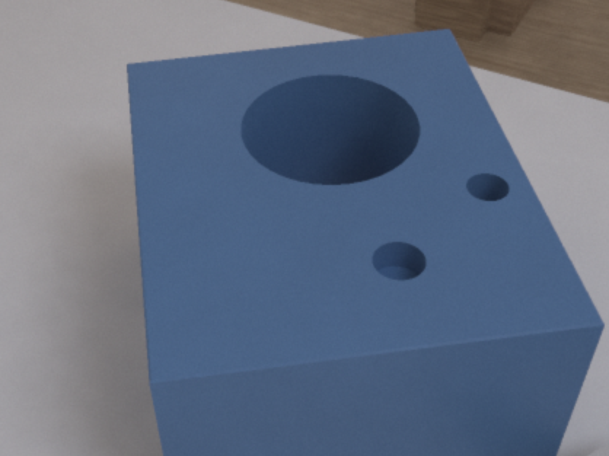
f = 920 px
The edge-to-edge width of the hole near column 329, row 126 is 4.7 centimetres.
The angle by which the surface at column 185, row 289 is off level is 0°.
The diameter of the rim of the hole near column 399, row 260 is 1.2 centimetres.
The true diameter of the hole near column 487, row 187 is 1.0 centimetres.
